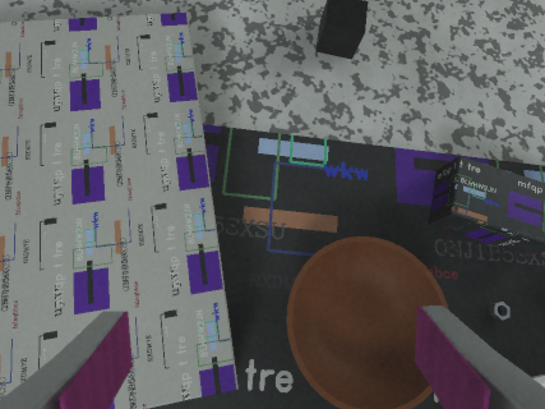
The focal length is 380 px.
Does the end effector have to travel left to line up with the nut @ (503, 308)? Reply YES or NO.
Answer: NO
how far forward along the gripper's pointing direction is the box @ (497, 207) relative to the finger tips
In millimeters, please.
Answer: Around 115 mm forward.
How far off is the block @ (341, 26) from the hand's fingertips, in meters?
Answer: It measures 0.215 m.
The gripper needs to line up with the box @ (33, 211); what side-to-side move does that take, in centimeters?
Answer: It's 11.5 cm to the left.
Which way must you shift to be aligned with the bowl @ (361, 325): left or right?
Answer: For the bowl @ (361, 325), it's right.
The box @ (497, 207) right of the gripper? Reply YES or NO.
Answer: YES
